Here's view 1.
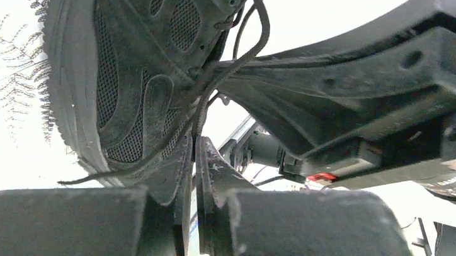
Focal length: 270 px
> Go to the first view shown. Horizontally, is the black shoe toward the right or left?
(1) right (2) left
2
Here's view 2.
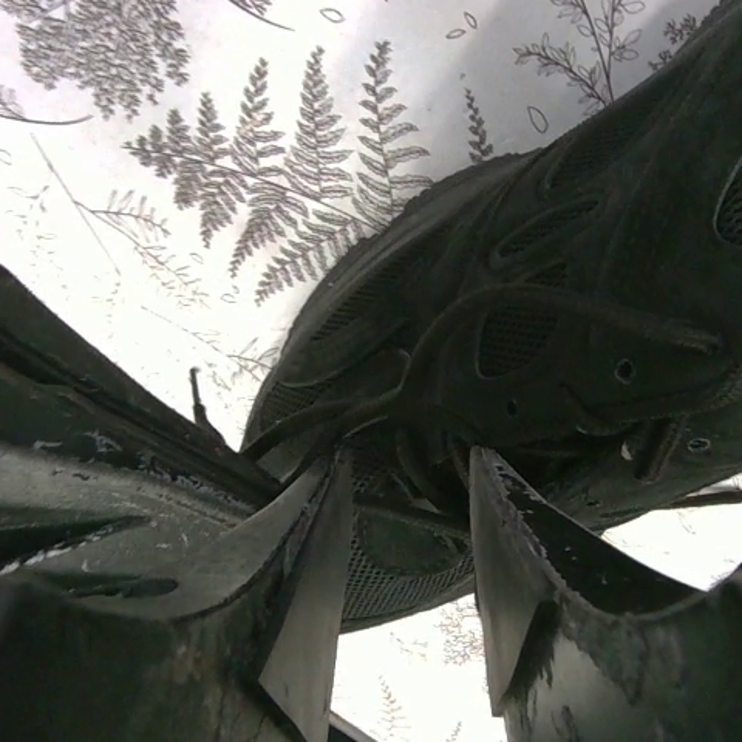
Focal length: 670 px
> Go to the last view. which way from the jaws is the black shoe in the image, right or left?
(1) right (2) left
1
